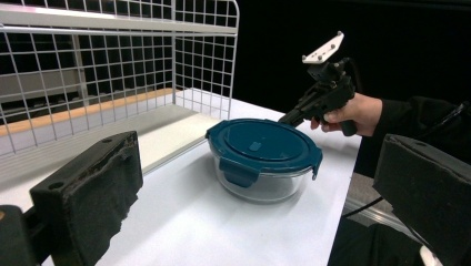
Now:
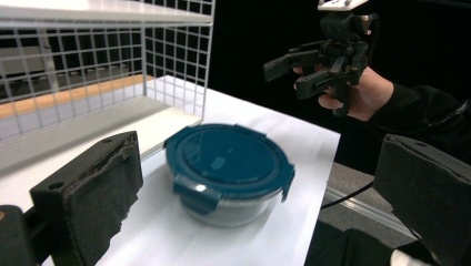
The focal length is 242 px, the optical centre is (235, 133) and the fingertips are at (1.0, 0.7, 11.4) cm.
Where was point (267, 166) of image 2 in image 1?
[297, 149]
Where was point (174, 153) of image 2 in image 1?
[217, 139]
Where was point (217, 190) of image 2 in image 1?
[257, 164]
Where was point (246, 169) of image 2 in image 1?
[279, 150]
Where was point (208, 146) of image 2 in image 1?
[245, 134]
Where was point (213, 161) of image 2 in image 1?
[251, 144]
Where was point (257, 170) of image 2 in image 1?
[289, 151]
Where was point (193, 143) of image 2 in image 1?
[232, 132]
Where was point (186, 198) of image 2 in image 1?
[229, 174]
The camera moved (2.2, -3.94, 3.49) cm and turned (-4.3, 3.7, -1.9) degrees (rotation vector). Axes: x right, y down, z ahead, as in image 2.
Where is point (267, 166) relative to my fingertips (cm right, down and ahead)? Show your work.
In image 1: (297, 149)
Lens distortion: small
Corrected for the turn = (297, 149) rotated by (4.3, -3.7, 1.9) degrees = (280, 132)
Shift in y = 132 − 166 = -34 px
Pixels from centre = 132 − 133 = -1 px
Depth = (focal length × move down − pixels from centre × move ahead) / shift = (242 × (-3.94) − (-1) × 3.49) / (-34) = (-953.48 − (-3.49)) / (-34) = -949.99 / (-34) = 27.9 cm
Right of the camera = (x − centre x) × depth / focal length = (267 − 235) × 27.9 / 242 = 3.7 cm
Down from the camera = (y − centre y) × depth / focal length = (166 − 133) × 27.9 / 242 = 3.8 cm
From the fingertips = (right, down, depth) − fingertips = (3.7, 3.8, 27.9) − (1.0, 0.7, 11.4) = (2.7, 3.1, 16.5) cm
Between the fingers? no
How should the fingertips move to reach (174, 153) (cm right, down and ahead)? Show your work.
In image 1: (217, 139)
Lens distortion: small
Corrected for the turn = (217, 139) rotated by (4.3, -3.7, 1.9) degrees = (201, 120)
Shift in y = 120 − 153 = -33 px
Pixels from centre = 120 − 133 = -13 px
Depth = (focal length × move down − pixels from centre × move ahead) / shift = (242 × (-3.94) − (-13) × 3.49) / (-33) = (-953.48 − (-45.37)) / (-33) = -908.11 / (-33) = 27.5 cm
Right of the camera = (x − centre x) × depth / focal length = (174 − 235) × 27.5 / 242 = -6.9 cm
Down from the camera = (y − centre y) × depth / focal length = (153 − 133) × 27.5 / 242 = 2.3 cm
From the fingertips = (right, down, depth) − fingertips = (-6.9, 2.3, 27.5) − (1.0, 0.7, 11.4) = (-7.9, 1.6, 16.1) cm
Between the fingers? no
